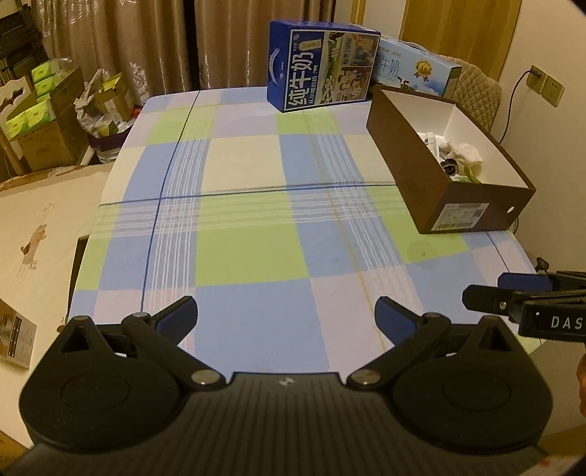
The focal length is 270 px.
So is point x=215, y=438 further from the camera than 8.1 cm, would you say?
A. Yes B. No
B

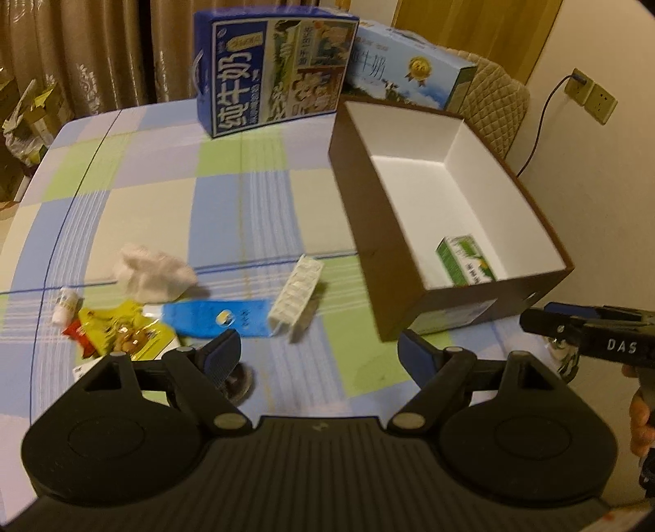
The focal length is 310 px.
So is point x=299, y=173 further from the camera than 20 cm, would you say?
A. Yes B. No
A

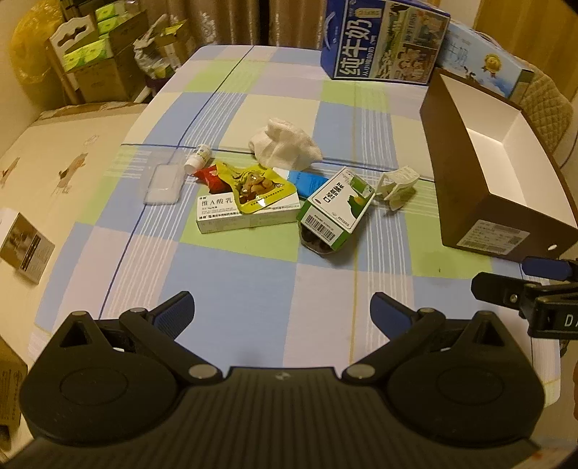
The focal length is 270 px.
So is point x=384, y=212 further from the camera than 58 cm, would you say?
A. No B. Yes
A

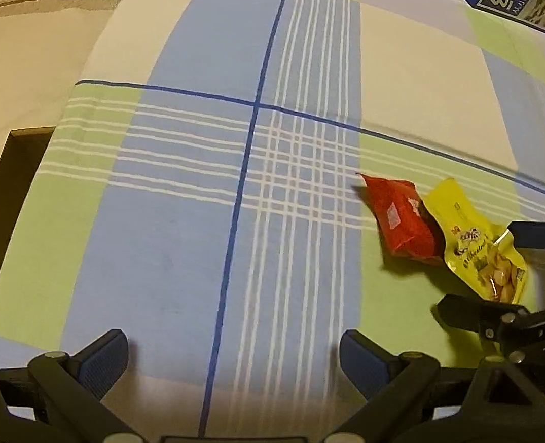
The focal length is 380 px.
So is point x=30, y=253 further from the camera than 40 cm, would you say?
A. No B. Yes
A

